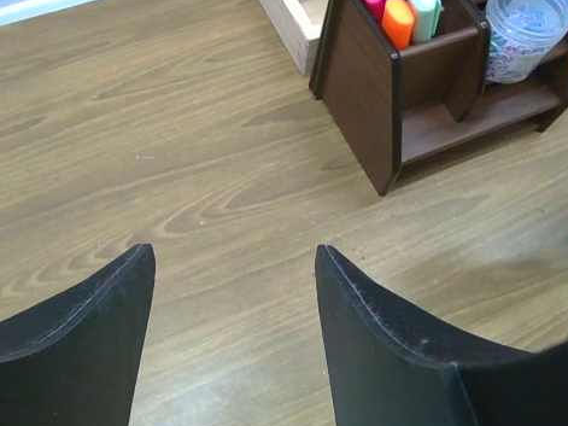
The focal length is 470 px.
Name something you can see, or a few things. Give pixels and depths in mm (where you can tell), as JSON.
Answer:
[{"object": "small clear round tub", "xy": [522, 16]}, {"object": "organizer", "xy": [396, 82], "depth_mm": 341}]

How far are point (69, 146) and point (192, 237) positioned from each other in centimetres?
15.6

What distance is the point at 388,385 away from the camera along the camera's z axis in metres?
0.07

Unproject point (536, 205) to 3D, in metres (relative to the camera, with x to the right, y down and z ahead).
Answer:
(0.225, -0.007, 0.435)

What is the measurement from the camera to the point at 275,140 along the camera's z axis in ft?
1.49

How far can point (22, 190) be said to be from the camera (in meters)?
0.42

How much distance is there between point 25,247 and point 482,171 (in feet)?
1.37

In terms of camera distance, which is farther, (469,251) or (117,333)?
(469,251)

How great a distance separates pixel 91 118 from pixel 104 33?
0.12 metres

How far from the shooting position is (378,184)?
42.5 cm

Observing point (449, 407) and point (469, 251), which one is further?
point (469, 251)

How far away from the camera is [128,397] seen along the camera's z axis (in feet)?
0.39

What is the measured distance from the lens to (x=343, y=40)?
1.265 ft

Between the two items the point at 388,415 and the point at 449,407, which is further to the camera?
the point at 388,415

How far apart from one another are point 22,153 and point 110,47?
0.15 m

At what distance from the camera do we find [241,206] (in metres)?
0.42

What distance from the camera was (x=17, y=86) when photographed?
469 mm

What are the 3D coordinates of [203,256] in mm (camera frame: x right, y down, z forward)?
(-69, 37, 399)
